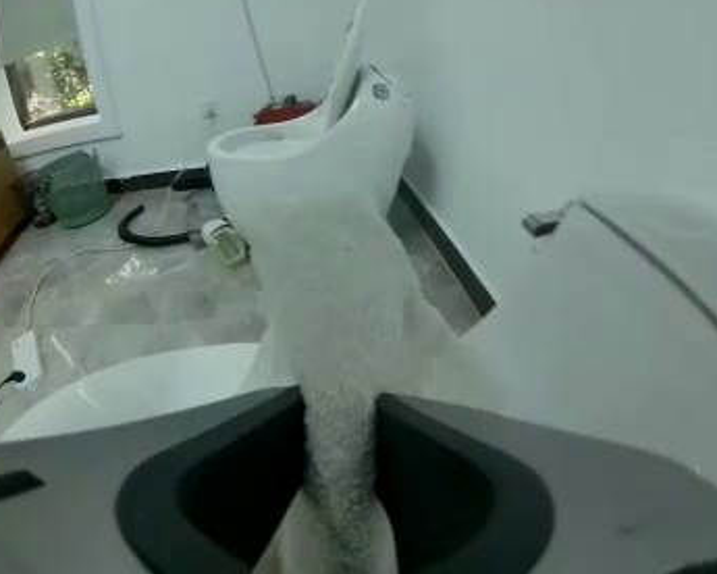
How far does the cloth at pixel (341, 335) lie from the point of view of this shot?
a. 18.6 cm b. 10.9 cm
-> b
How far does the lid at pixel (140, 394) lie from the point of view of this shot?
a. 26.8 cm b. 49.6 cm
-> a
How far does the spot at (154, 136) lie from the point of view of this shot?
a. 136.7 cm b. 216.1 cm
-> a
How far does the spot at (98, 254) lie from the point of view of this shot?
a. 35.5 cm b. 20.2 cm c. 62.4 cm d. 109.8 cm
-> d
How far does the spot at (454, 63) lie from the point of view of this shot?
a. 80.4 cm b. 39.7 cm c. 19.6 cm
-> a
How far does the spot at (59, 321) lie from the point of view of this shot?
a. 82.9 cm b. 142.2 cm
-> a
